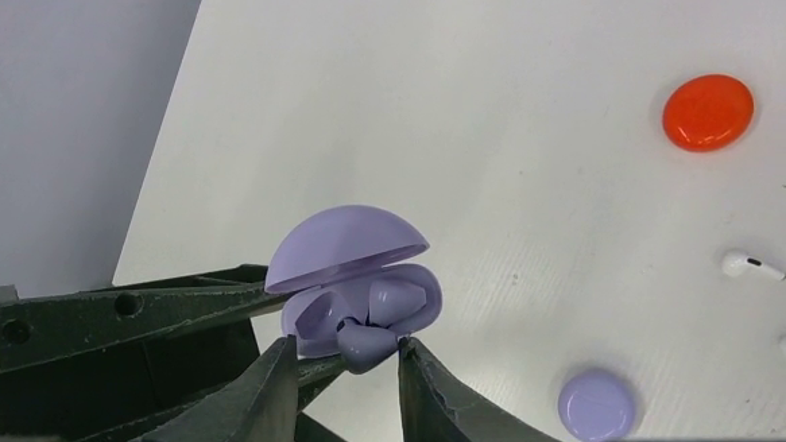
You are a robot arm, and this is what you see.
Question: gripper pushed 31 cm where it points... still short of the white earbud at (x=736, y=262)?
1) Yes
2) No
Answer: 2

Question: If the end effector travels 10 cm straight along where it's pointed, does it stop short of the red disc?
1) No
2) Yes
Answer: 2

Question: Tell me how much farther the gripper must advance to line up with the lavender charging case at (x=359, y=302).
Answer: 0.7 cm

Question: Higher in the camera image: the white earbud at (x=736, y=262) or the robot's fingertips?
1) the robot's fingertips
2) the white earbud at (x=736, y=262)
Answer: 2

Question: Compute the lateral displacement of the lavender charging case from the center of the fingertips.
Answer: Right: 0.3 cm

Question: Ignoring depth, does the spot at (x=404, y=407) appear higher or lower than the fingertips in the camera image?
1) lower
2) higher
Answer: 1

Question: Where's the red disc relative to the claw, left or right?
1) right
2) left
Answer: 1

